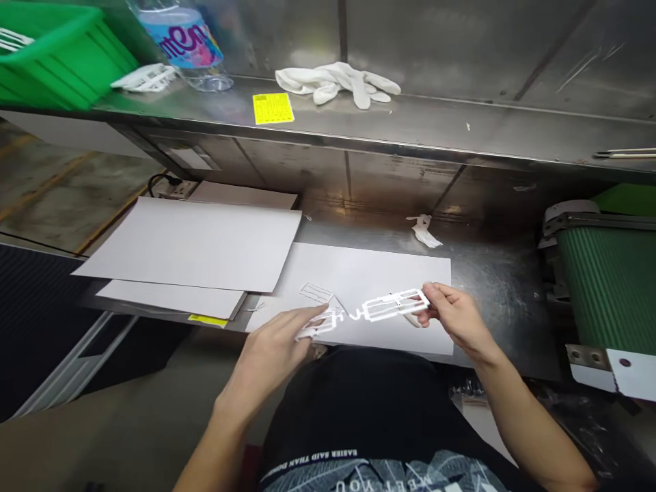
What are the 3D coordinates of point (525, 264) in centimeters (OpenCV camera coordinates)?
(58.1, 7.1, 54.7)

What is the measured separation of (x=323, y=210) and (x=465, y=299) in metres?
0.543

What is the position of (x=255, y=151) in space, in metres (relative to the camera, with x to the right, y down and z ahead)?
(-0.169, -0.301, 0.562)

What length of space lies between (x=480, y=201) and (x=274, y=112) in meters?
0.646

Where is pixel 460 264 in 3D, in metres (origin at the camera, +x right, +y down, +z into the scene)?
(0.378, 0.068, 0.562)

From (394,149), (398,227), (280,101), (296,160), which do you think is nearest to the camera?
(394,149)

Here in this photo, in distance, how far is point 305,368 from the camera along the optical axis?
1.689ft

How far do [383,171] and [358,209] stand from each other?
0.208 m

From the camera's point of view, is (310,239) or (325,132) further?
(310,239)

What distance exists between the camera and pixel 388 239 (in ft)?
2.053

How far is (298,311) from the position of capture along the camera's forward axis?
31.8 centimetres

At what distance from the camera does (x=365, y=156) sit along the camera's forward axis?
1.595 ft

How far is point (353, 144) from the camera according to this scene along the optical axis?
0.973 feet

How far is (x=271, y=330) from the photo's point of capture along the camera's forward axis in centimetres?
28.5

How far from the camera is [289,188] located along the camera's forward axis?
0.703 m

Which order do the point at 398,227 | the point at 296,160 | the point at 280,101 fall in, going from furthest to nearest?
the point at 398,227, the point at 296,160, the point at 280,101

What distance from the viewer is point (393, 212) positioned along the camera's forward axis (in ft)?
2.184

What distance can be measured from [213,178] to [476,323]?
0.843 m

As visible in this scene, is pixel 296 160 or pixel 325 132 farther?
pixel 296 160

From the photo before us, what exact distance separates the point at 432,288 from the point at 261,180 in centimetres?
62.0

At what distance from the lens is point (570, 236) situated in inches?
14.99

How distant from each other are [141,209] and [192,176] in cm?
19.1

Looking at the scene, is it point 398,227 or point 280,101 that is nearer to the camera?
point 280,101
